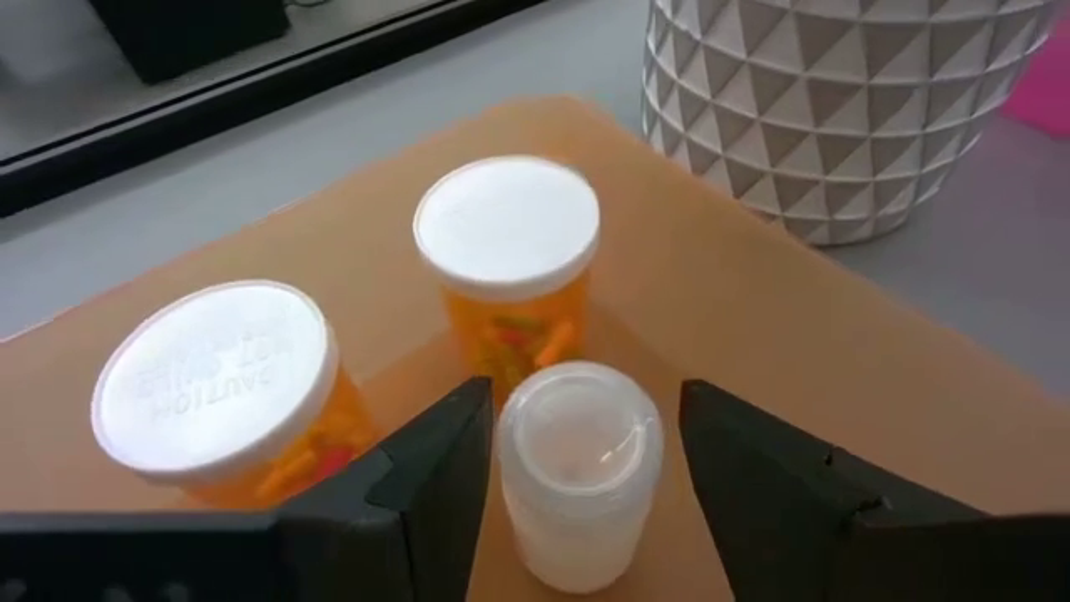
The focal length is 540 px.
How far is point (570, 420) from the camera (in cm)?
10.5
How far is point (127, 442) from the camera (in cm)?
9.6
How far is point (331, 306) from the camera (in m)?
0.20
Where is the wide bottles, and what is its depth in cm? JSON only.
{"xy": [213, 377], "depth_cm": 10.5}
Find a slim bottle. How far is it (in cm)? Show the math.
Position in the image: (575, 500)
Opposite edges: (500, 477), (659, 477)
Size in the image = 659 - 500 = 159 px
Actual size ≈ 3.0 cm
Distance from the camera = focal length * actual size / size in the image = 540 * 3.0 / 159 = 10.2 cm
